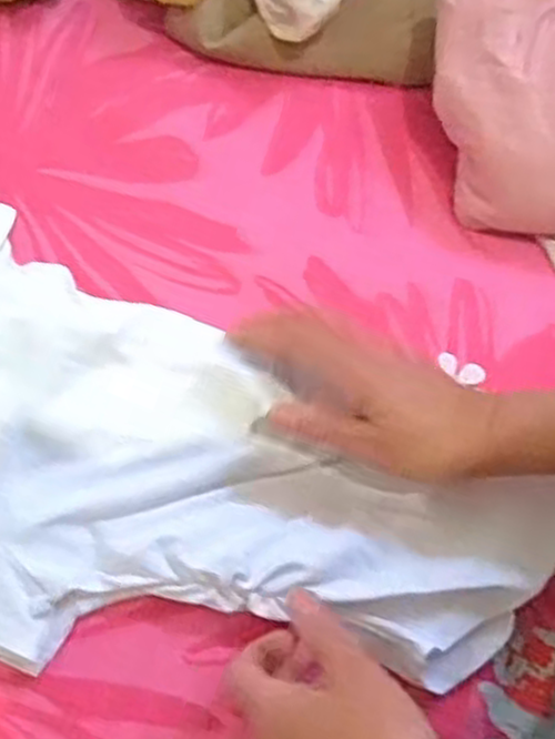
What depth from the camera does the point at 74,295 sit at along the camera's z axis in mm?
511

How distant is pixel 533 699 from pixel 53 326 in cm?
34.5

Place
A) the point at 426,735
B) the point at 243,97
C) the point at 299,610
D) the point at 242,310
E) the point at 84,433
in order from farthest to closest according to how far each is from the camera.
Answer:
the point at 243,97 > the point at 242,310 > the point at 84,433 > the point at 299,610 > the point at 426,735

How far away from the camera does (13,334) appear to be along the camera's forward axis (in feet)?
1.581

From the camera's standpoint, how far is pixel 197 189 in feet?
1.894

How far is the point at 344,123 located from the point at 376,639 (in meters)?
0.352

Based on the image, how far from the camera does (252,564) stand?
0.468 metres

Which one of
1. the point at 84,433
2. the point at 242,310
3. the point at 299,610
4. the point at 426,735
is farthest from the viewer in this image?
the point at 242,310

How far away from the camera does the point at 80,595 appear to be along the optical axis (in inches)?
18.46

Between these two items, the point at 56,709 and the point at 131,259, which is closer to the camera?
the point at 56,709

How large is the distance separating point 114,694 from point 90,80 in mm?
419

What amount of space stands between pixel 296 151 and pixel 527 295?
0.610 feet

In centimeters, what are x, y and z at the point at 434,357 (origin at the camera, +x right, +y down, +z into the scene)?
(9.9, -0.8, 55.3)

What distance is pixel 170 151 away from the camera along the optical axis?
58.7 cm

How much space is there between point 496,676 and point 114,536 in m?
0.231

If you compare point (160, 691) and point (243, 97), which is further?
point (243, 97)

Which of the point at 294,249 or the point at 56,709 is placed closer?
the point at 56,709

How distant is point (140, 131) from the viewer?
592 millimetres

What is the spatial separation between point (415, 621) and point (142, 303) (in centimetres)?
25.2

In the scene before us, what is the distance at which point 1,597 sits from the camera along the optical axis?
46.4 cm

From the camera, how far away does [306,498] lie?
19.69 inches

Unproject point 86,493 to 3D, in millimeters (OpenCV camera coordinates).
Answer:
(-114, 74, 491)

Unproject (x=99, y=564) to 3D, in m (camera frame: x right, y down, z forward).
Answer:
(-0.103, 0.112, 0.476)
